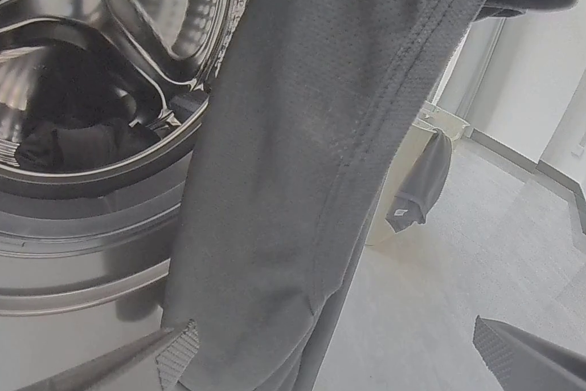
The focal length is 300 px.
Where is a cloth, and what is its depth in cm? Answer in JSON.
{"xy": [422, 186], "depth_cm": 62.2}
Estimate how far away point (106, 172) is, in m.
0.243
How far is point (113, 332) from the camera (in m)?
0.245
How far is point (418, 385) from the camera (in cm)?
44.2
